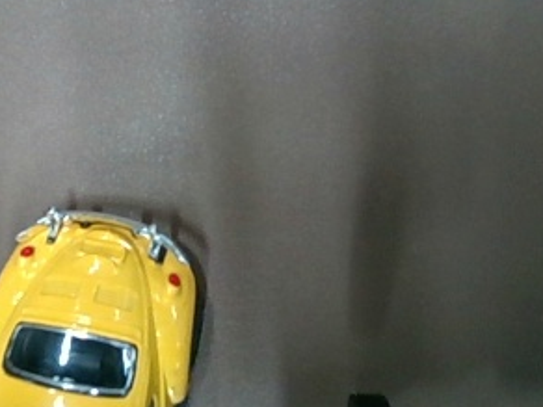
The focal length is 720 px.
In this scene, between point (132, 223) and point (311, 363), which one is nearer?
point (132, 223)

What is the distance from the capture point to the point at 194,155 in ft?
0.54

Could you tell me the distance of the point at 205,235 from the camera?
16.7 centimetres

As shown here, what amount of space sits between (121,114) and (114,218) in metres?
0.03

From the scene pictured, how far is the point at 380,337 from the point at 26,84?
100mm

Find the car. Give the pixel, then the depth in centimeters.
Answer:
(82, 400), 13.5 centimeters

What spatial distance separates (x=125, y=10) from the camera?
156mm

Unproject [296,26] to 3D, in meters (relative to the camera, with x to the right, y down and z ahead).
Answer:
(0.005, -0.039, 0.156)

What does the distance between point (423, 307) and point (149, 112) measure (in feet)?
0.25

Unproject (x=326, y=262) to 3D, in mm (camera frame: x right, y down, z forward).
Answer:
(12, 13, 168)

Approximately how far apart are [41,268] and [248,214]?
0.158 ft

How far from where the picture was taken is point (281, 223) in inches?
6.55

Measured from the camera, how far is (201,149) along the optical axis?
6.41 inches

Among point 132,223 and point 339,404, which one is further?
point 339,404

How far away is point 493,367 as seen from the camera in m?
0.17

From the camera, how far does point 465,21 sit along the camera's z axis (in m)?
0.16

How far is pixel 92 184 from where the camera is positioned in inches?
6.50
